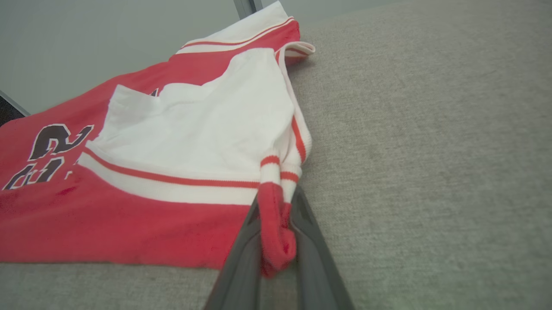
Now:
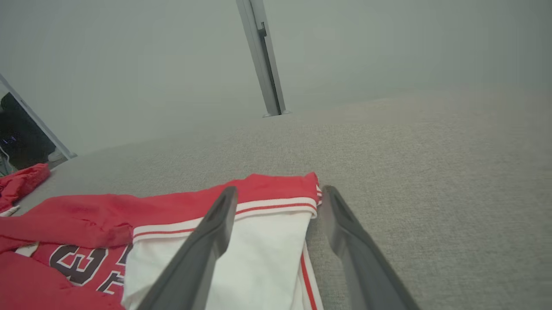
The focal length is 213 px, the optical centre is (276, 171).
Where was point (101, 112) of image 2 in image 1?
[55, 66]
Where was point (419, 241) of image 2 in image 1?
[503, 190]
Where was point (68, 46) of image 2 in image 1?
out of view
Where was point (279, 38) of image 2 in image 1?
out of view
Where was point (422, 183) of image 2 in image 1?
[488, 92]
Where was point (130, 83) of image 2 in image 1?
[77, 23]
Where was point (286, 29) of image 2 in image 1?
out of view
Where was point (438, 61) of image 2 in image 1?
out of view
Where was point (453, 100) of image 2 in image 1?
out of view
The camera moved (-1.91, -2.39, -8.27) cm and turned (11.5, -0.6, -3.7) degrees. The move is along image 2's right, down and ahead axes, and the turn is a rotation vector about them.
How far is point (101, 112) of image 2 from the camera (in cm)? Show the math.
In image 1: (55, 66)
Lens distortion: too large to triangulate
Depth ≈ 82.1 cm
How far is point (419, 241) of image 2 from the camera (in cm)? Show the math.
In image 1: (503, 190)
Lens distortion: too large to triangulate
Depth ≈ 15.8 cm
